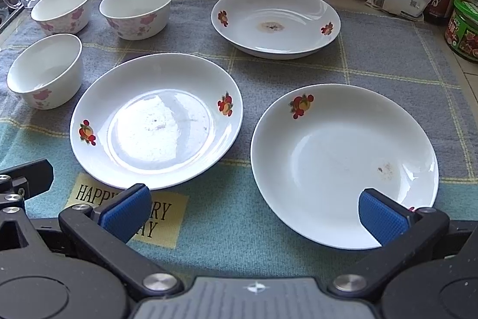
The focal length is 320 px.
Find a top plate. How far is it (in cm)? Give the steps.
Pixel: (272, 23)
Endpoints: (212, 23), (340, 23)
Apparent size = 340 − 212 = 128 px
Real size ≈ 17.8 cm
Depth = focal length × real size / apparent size = 320 × 17.8 / 128 = 44.5 cm
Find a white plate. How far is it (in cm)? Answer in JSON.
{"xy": [323, 144], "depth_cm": 32.1}
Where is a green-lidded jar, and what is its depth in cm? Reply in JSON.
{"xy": [477, 27], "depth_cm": 40.2}
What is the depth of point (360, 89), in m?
0.34
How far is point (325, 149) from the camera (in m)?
0.32
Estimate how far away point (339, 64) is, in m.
0.41
